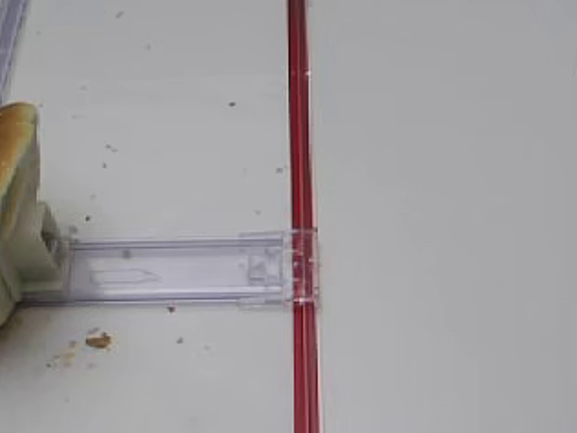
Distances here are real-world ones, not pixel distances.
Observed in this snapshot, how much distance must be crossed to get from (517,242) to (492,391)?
76 millimetres

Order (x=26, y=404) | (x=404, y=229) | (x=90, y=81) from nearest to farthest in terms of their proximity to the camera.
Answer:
(x=26, y=404) → (x=404, y=229) → (x=90, y=81)

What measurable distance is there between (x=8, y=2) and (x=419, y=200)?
0.26m

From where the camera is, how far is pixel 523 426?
339 millimetres

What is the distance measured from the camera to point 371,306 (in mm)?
371

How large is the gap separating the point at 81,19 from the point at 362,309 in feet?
0.78

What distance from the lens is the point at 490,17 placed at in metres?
0.49

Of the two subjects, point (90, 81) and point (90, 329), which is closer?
point (90, 329)

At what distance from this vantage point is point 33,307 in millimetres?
372

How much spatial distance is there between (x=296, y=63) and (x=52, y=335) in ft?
0.63

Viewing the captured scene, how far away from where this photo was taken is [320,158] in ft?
1.39

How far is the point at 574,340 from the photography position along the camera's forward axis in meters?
0.36

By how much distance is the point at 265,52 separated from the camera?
1.548ft

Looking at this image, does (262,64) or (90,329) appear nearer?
(90,329)

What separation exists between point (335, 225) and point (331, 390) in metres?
0.08

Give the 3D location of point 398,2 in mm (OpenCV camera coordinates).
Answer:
(61, -118, 496)

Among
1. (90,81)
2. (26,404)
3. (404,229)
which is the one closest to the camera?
(26,404)

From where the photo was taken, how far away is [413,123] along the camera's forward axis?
1.434 feet

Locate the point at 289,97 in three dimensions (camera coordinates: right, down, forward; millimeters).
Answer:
(0, -60, 449)

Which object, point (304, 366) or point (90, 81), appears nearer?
point (304, 366)

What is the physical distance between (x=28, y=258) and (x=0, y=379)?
5.0 centimetres

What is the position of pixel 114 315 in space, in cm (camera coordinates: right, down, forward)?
(-7.3, 4.1, 37.1)

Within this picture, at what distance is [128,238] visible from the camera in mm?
395
